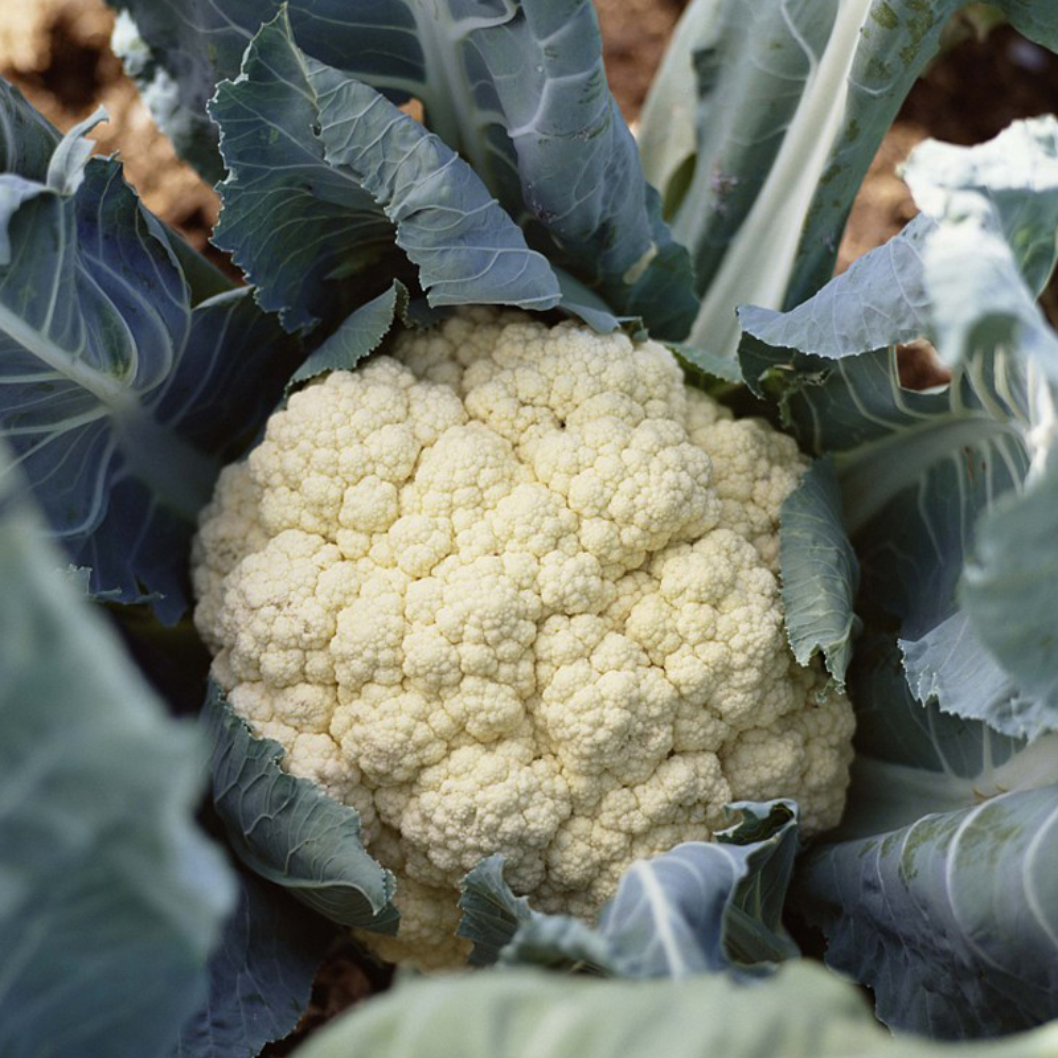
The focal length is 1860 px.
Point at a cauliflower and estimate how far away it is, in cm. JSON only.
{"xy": [516, 611], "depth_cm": 48.6}
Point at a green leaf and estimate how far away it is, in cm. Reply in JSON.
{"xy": [353, 192], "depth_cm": 49.5}
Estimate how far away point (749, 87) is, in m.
0.561
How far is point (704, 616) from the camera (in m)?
0.495
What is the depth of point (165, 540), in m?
0.547
